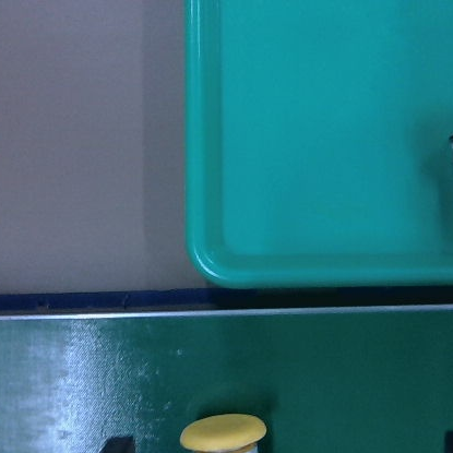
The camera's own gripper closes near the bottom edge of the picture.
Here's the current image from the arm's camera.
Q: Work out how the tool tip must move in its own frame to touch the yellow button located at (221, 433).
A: left: 2.5 cm / down: 2.7 cm / forward: 6.5 cm
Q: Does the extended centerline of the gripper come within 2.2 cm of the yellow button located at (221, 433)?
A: nope
